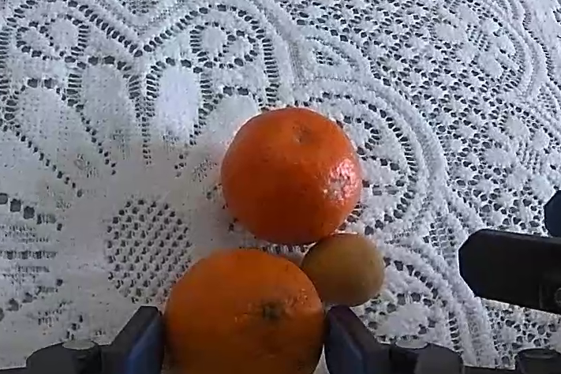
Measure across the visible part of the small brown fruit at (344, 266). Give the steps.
Physical size ≈ 2.4 cm
Endpoints: (327, 237), (365, 303)
Size in the image = √((365 - 327)² + (303 - 237)²) = 76 px
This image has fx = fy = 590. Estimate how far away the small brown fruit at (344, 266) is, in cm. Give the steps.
Depth = focal length · physical size / size in the image = 590 · 2.4 / 76 = 18.6 cm
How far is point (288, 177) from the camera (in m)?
0.171
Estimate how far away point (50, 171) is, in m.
0.185
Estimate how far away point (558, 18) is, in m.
0.326
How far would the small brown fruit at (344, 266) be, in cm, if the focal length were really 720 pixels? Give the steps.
Depth = focal length · physical size / size in the image = 720 · 2.4 / 76 = 22.7 cm
